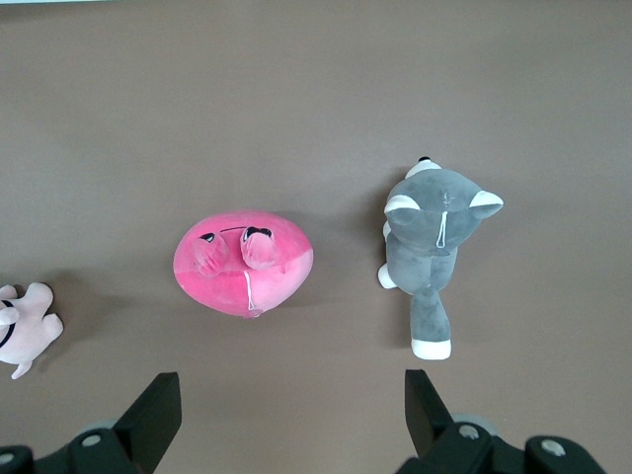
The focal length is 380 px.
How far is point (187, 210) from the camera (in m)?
0.608
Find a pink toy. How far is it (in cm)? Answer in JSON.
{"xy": [242, 262], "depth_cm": 45.8}
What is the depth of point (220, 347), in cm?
62.7
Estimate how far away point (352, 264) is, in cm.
61.6
